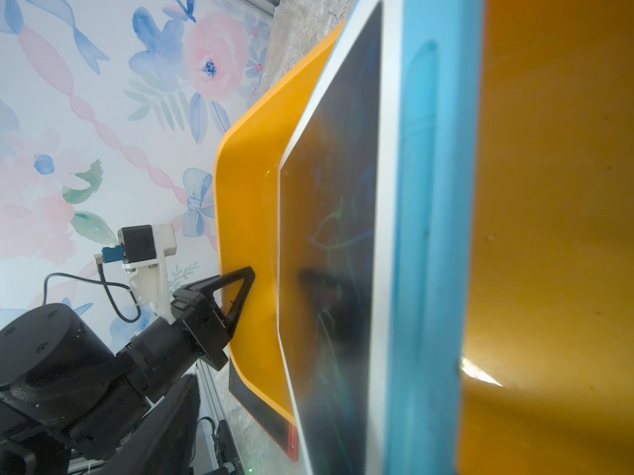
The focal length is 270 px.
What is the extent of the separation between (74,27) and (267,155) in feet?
1.431

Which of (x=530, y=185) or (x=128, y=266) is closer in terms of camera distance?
(x=530, y=185)

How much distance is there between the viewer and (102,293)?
0.523 meters

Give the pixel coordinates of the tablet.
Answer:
(332, 246)

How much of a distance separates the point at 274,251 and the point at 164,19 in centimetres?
46.6

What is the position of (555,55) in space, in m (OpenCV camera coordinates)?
(0.128, -0.093, 0.164)

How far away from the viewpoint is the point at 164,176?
0.521 metres

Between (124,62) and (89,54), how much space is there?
0.054 metres

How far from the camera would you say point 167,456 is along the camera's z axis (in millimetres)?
70

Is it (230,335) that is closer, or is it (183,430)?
(183,430)

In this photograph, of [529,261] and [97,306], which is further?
[97,306]

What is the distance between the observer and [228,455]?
457mm

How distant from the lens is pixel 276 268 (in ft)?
1.150

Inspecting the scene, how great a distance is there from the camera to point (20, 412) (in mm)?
142

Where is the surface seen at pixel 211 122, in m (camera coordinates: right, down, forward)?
(-0.230, -0.231, 0.547)

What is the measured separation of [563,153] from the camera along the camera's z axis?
0.160 meters

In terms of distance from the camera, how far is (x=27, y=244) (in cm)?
42.8

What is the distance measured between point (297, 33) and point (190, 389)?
47.4 centimetres
